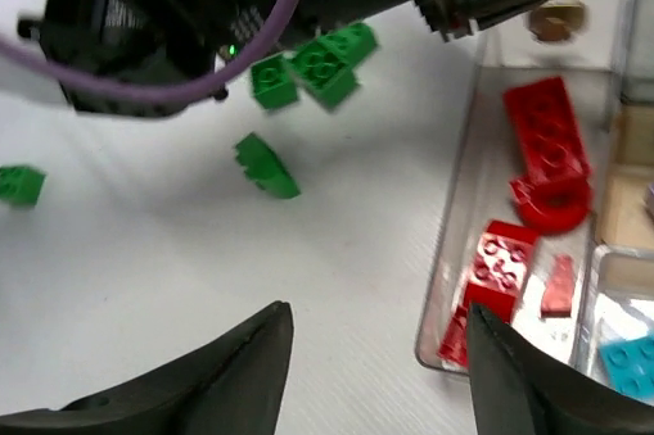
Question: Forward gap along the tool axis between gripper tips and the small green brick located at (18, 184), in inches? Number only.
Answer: 9.5

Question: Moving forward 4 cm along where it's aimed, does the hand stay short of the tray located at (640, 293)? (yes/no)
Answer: yes

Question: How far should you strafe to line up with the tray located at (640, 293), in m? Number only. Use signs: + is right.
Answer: +0.141

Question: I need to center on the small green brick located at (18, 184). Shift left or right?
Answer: left

